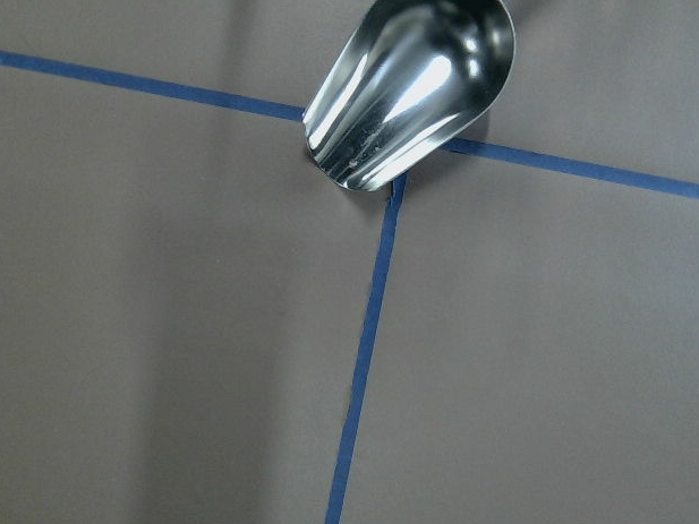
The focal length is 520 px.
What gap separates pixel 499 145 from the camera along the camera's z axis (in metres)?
0.363

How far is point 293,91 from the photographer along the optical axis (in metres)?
0.364

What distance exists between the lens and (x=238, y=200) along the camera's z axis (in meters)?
0.365

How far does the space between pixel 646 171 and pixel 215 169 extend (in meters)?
0.299

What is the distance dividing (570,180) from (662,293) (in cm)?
10.2

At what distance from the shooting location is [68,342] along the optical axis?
36.7 cm

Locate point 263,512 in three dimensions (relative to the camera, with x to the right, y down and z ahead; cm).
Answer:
(-6.0, 17.6, 36.7)

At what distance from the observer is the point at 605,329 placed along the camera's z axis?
36.4 centimetres

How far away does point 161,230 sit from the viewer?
36.6 centimetres

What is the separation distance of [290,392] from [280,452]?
43mm

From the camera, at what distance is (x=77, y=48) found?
365mm

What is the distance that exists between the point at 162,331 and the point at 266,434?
0.103 m

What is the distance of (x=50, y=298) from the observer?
1.204ft

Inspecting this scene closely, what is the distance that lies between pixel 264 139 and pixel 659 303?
0.298 metres

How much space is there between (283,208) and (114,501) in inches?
9.37

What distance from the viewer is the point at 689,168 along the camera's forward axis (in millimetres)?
362

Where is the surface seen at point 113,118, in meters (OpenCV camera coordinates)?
(-0.164, -0.100, 0.365)

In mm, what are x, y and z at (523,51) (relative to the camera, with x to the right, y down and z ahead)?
(121, -146, 362)
